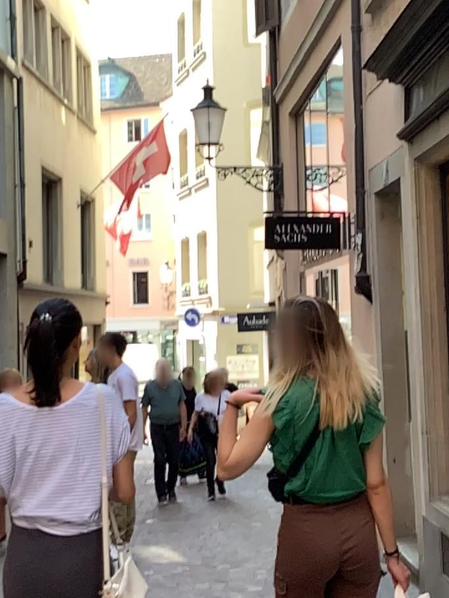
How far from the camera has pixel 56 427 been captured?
3119 mm

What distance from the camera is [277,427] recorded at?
10.8ft

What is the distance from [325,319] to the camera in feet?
10.8

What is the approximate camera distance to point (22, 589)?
3.14 metres

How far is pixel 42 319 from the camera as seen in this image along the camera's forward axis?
3.05m

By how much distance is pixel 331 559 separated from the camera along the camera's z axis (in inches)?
131

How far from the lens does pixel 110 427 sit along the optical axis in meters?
3.16

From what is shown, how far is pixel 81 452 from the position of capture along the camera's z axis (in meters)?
3.14
